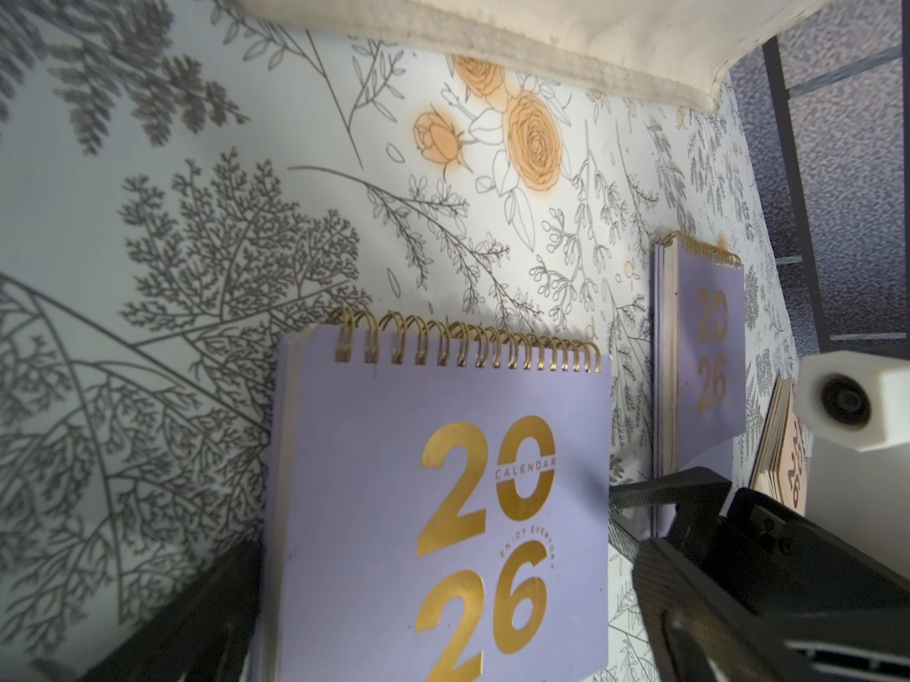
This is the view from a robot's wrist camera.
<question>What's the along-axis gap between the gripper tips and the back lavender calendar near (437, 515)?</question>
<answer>Around 0.017 m forward.</answer>
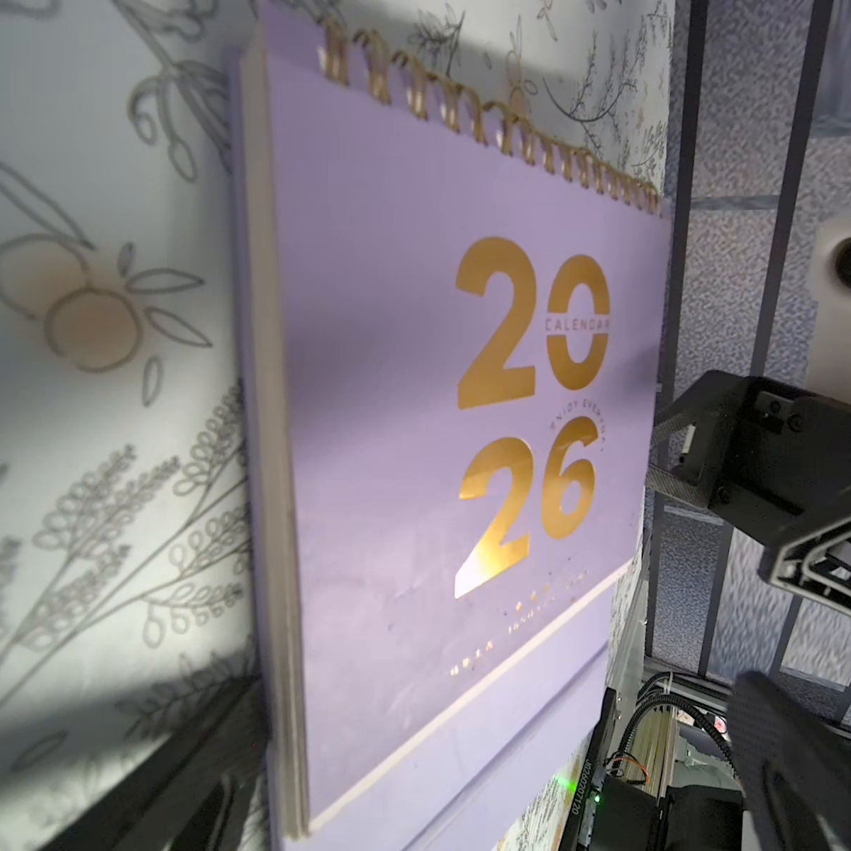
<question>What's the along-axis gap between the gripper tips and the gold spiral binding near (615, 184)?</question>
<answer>Around 0.111 m forward.</answer>
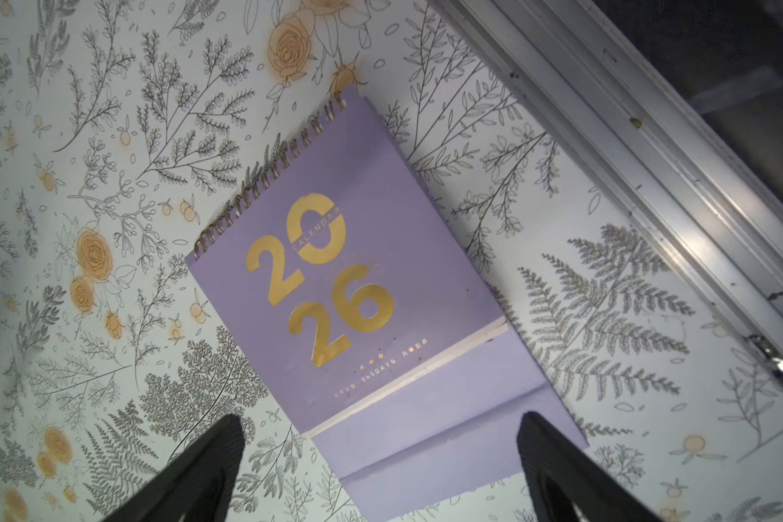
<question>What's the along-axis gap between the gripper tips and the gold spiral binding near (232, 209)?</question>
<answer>Around 0.115 m forward.</answer>
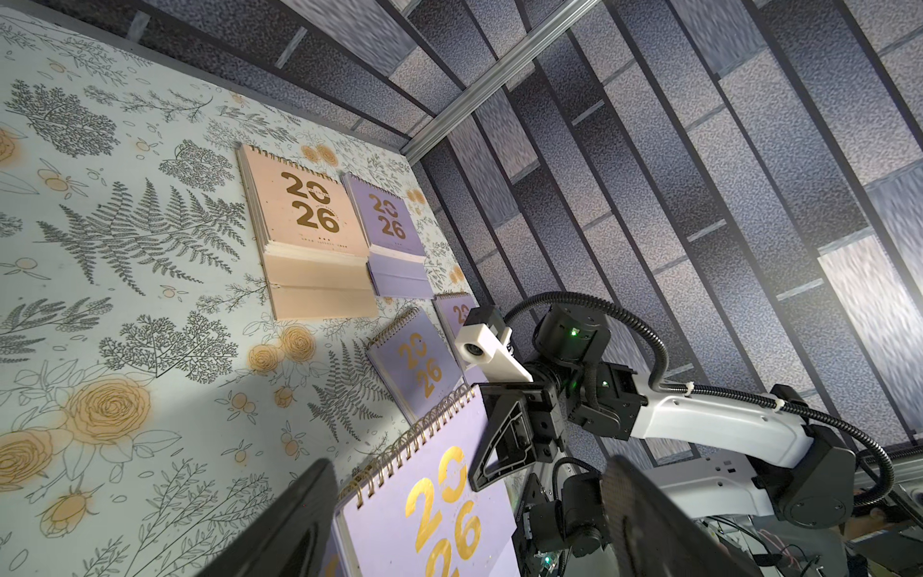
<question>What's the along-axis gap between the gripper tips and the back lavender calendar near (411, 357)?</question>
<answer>Around 0.323 m forward.</answer>
